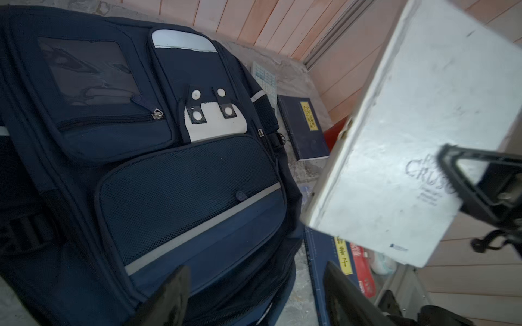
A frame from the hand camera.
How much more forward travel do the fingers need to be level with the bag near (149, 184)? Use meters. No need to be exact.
0.11 meters.
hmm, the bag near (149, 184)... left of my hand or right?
Left.
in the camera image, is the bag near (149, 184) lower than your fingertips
No.
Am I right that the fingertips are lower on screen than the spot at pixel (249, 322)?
No.
